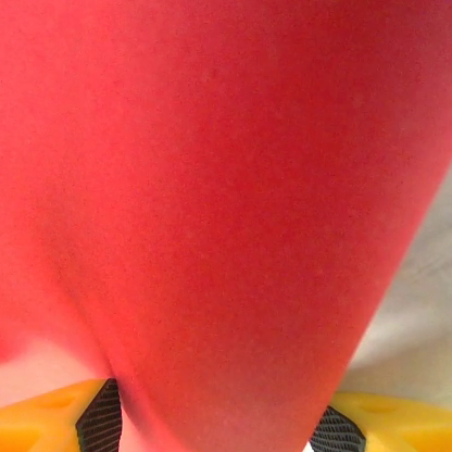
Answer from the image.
how far left right up down to get on the red sheet @ column 166, row 181
Use a full sentence.
To aim the arm at the red sheet @ column 166, row 181, jog it 8 millimetres to the left and 54 millimetres up.
